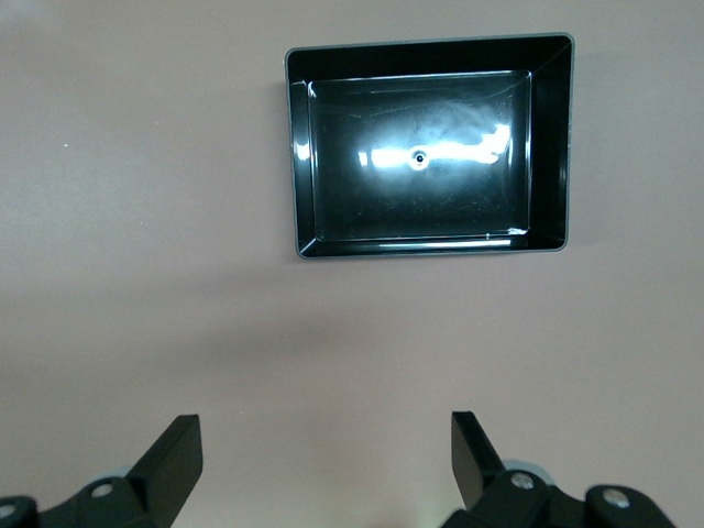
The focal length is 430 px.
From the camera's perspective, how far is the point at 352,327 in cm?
62.7

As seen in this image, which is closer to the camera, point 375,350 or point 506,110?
point 506,110

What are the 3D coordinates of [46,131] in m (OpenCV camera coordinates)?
(-0.440, -0.192, 0.602)

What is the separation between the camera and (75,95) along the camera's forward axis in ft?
1.939

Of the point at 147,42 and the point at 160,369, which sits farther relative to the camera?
the point at 160,369

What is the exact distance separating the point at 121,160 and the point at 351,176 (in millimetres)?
330

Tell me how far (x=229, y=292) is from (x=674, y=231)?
63.2 cm

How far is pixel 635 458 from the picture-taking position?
25.05 inches

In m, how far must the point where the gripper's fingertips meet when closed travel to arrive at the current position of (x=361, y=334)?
0.467

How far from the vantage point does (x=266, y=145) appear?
0.591m

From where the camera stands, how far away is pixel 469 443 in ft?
0.408

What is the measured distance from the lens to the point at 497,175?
582 millimetres

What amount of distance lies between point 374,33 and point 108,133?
0.396 metres

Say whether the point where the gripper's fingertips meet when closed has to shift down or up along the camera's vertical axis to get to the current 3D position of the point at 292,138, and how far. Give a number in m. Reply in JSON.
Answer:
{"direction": "up", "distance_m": 0.215}

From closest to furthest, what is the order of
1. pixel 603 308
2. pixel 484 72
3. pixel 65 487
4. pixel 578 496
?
pixel 484 72, pixel 603 308, pixel 578 496, pixel 65 487

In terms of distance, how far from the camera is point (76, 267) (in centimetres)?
63.4

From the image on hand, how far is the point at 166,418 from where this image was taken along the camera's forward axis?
66.8cm

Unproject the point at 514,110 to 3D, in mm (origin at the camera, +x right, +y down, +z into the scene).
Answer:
(213, -208, 567)

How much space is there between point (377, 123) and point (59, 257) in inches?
20.10

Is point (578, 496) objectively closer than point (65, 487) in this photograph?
Yes

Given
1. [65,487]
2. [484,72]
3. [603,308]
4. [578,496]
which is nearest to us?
[484,72]

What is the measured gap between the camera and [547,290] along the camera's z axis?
602mm

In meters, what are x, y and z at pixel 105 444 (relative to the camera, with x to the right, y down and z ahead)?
(-0.404, 0.290, 0.682)

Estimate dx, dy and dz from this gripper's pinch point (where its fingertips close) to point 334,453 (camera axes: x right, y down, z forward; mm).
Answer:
(-20, 234, 498)

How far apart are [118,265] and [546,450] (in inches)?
27.64

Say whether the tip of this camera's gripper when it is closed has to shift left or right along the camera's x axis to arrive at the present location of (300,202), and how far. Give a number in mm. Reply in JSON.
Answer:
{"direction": "left", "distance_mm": 61}

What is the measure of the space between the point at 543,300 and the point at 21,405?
0.827 m
